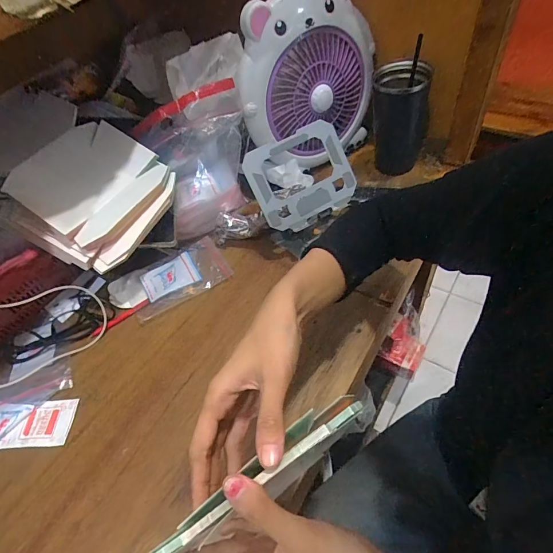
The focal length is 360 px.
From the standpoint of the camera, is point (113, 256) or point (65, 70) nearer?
point (113, 256)

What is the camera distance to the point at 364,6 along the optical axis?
54.3 centimetres

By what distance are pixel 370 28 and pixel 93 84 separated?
55.2 centimetres

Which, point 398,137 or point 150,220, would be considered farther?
point 398,137

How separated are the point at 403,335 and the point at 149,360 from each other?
26.87 inches

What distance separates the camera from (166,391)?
0.467m

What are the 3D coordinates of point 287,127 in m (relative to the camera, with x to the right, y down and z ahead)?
(0.017, -0.242, 0.592)

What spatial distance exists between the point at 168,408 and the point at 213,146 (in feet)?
1.246

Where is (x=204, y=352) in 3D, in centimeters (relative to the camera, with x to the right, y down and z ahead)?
(-9.8, 10.3, 49.3)

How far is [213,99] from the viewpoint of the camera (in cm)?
51.8

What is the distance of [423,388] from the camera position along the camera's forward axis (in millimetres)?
1220

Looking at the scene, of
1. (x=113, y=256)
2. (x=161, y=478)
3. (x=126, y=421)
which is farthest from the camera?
(x=113, y=256)

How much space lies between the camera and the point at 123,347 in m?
0.513

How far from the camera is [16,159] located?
0.693 meters

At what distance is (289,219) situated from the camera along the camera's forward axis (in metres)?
0.527

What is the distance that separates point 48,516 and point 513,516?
55.6 centimetres

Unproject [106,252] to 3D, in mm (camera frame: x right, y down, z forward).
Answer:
(-231, -32, 494)

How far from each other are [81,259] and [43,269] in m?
0.088

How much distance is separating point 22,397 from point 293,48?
0.609 meters

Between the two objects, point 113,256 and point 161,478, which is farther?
point 113,256

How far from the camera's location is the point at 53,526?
0.391m

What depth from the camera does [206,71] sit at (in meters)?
0.576

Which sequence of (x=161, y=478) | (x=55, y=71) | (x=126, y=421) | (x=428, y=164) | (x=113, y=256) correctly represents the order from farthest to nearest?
(x=55, y=71), (x=428, y=164), (x=113, y=256), (x=126, y=421), (x=161, y=478)
